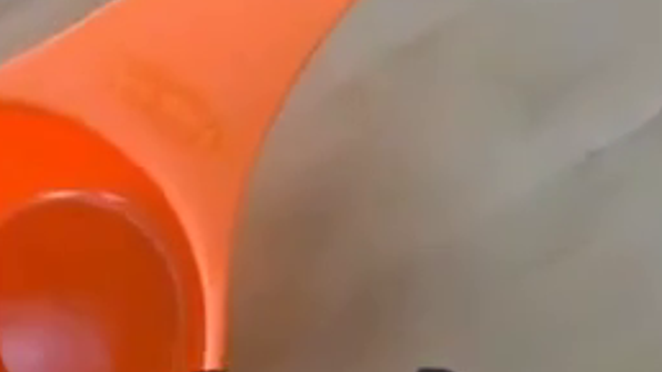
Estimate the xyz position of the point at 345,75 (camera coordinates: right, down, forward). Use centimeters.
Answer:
(0.3, -2.5, 19.6)

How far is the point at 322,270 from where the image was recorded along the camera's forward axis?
192 millimetres

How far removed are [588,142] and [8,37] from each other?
0.137 m

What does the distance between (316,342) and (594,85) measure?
8.6 cm

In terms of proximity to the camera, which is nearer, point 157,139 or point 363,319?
point 157,139

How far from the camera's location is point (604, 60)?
19.8cm

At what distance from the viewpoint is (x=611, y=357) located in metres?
0.191

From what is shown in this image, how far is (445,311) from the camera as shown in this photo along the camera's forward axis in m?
0.192

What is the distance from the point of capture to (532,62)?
19.7 cm

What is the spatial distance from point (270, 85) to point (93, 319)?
0.074 m

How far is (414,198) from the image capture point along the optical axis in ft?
0.636

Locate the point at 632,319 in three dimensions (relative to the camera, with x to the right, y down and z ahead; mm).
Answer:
(68, 31, 192)

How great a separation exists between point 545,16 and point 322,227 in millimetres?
70

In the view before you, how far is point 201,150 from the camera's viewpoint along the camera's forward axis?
0.140m

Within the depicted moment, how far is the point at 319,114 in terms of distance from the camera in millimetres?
195

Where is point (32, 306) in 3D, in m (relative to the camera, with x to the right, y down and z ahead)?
(-0.068, 0.027, 0.183)

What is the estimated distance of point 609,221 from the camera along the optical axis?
0.194 m

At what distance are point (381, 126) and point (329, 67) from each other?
18mm

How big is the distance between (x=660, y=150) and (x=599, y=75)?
2.2cm
